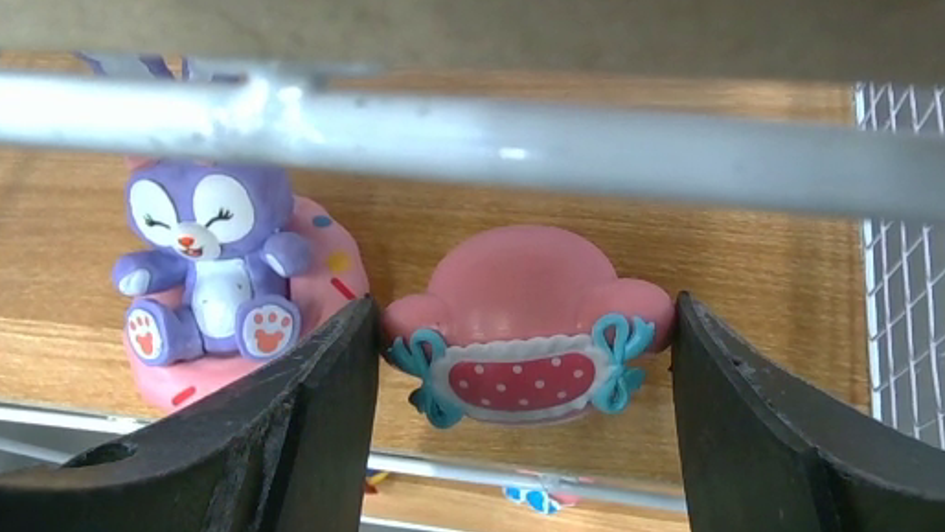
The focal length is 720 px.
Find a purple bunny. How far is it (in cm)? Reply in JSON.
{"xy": [216, 219], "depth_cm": 16.1}
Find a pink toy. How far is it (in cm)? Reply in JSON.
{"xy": [526, 330], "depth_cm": 13.4}
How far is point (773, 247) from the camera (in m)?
0.186
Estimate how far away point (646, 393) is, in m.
0.174
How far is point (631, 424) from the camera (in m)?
0.171
